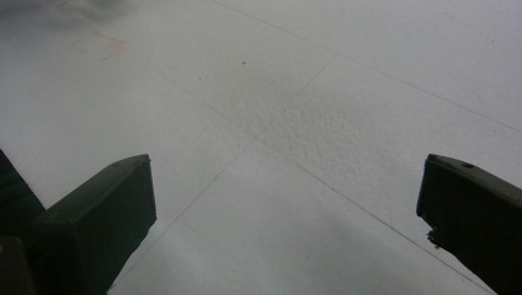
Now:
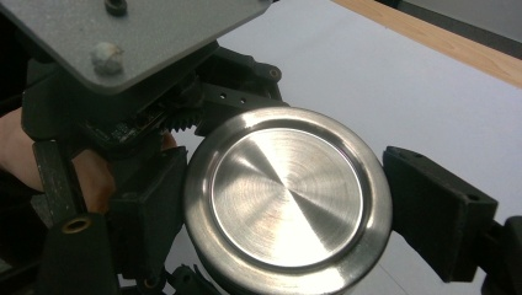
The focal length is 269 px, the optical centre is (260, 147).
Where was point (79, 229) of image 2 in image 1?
on the gripper
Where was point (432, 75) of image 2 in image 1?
out of view
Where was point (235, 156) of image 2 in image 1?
out of view
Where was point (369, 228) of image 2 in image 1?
out of view
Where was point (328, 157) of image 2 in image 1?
out of view
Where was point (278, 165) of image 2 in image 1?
out of view
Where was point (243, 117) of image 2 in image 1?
out of view
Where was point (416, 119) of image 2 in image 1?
out of view
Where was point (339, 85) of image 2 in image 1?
out of view
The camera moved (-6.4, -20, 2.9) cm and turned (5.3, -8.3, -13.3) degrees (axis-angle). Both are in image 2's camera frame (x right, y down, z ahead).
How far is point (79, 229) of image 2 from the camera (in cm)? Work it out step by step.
Match in image 1: it moves with the camera, so can't triangulate
Depth by eye ~ 5.9 cm
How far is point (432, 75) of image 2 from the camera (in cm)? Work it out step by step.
Match in image 1: out of view, so can't triangulate
Depth by eye ~ 36.2 cm
